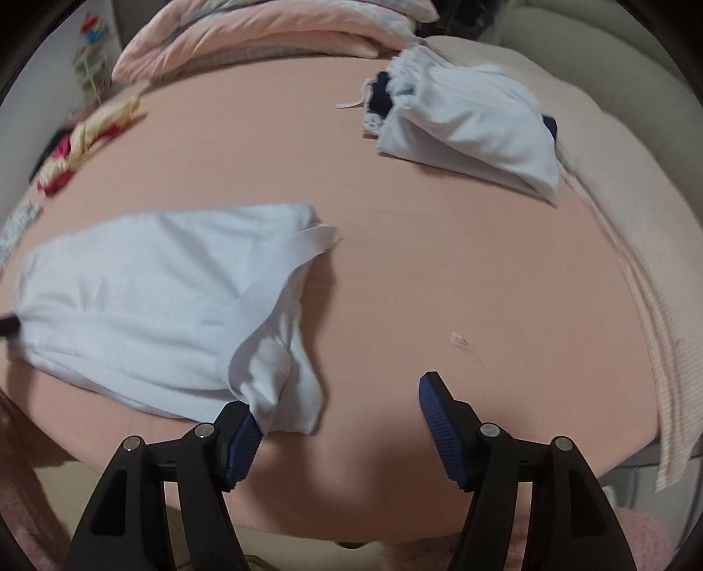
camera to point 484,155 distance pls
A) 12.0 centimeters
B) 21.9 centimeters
B
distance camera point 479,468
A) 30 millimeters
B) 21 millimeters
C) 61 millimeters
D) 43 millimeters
C
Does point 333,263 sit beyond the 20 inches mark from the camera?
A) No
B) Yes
A
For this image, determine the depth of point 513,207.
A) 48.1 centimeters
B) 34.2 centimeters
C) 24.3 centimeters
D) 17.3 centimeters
C
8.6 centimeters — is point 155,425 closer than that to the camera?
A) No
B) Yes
A
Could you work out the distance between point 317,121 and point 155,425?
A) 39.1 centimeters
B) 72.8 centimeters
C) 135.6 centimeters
A
